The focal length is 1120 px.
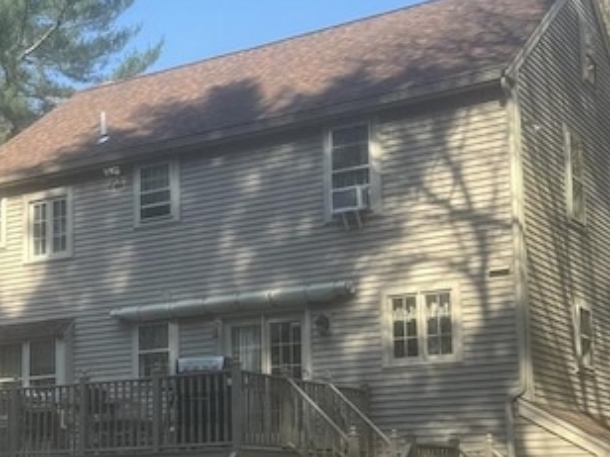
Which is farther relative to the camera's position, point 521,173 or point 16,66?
point 16,66

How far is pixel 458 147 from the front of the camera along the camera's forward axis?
57.2 ft

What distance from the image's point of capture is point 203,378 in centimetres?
1499

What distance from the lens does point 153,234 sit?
64.4 ft

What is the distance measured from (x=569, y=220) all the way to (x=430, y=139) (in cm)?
308

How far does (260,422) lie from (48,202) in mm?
8096

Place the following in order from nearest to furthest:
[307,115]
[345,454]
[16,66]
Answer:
[345,454]
[307,115]
[16,66]

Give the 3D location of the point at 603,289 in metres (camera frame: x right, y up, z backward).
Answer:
(5.30, -1.12, -20.45)

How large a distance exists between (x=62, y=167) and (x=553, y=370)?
941 cm

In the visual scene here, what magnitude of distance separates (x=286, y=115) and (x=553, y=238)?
15.4 feet

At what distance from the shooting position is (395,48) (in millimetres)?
20349

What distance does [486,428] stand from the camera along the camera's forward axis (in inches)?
633

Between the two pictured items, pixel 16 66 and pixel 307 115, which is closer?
pixel 307 115

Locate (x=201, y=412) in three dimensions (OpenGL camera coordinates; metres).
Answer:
(-1.40, -2.48, -14.94)

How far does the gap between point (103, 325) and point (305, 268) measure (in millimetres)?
3995

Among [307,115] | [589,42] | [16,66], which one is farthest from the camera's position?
[16,66]

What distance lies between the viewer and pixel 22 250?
2098cm

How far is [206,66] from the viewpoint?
23.9m

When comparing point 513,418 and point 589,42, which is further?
point 589,42

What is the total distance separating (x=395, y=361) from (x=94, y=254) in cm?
617

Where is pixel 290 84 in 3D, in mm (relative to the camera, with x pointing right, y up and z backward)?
(-280, 2567, -20310)

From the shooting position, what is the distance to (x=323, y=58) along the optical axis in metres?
21.2

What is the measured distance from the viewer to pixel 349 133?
18.3 metres
